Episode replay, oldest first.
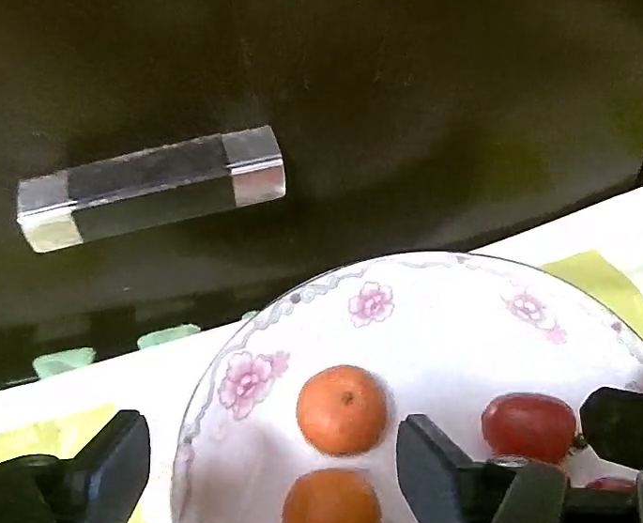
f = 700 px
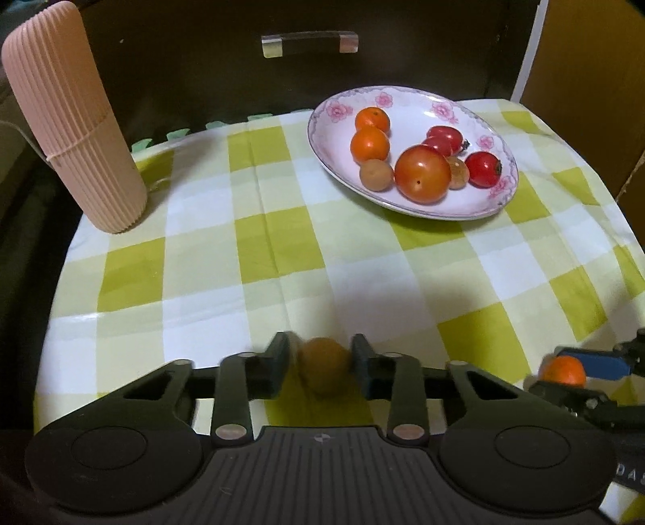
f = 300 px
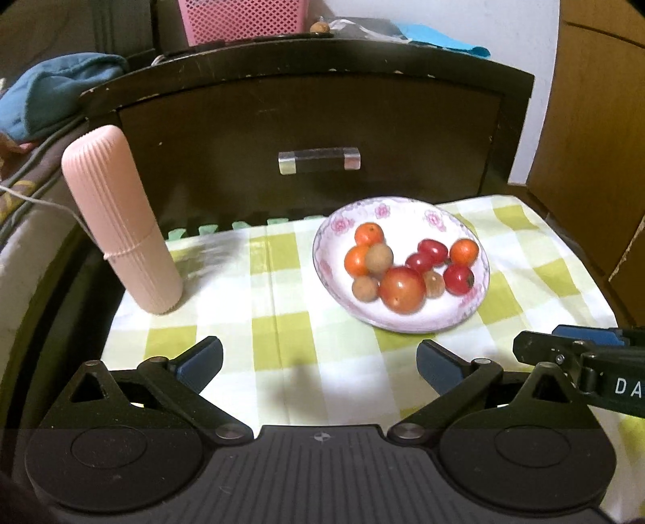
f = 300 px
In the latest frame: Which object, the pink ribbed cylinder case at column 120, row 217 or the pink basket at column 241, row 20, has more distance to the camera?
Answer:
The pink basket is farther.
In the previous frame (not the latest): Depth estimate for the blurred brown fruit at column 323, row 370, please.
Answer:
I'd estimate 6.0in.
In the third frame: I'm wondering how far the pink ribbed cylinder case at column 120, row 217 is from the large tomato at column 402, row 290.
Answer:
About 9.7in.
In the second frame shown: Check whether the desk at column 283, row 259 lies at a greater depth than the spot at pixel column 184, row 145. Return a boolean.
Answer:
false
